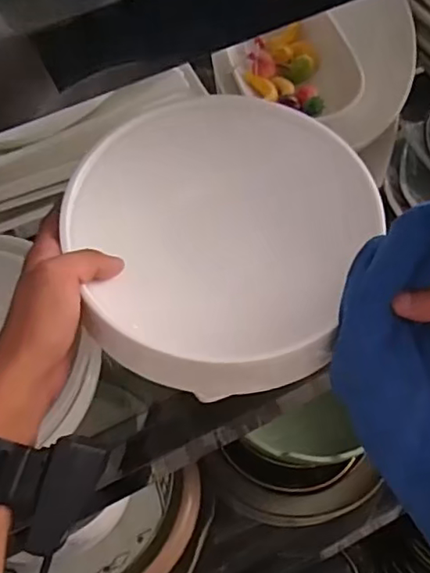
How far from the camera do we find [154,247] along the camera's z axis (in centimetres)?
41.6

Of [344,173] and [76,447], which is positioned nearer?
[76,447]

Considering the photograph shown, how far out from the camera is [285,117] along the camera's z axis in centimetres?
44.6

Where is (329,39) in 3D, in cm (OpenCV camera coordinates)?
(14.5, -31.0, 76.9)

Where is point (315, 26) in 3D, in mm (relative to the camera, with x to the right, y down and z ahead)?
(130, -333, 788)

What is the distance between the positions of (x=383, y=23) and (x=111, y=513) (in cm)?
68.1

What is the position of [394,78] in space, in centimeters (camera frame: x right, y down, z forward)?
(20.9, -24.1, 70.5)

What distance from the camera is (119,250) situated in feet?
1.336

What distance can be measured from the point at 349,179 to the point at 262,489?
480 millimetres

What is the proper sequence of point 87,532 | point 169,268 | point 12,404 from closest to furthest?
point 12,404 < point 169,268 < point 87,532

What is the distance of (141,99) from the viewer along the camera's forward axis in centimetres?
68.3

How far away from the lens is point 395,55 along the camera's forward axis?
73.2 centimetres

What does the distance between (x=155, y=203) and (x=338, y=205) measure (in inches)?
5.12

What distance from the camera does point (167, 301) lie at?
39.3cm

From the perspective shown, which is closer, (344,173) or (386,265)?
(386,265)

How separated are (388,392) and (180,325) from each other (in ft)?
0.448

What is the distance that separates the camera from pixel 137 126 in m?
0.439

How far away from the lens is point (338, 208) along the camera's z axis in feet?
1.384

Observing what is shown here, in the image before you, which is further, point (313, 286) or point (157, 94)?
point (157, 94)

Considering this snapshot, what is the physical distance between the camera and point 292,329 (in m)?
0.378

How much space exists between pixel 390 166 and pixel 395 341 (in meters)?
0.399

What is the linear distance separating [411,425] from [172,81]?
51.2 cm

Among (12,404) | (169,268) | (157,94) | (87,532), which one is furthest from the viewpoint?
(157,94)
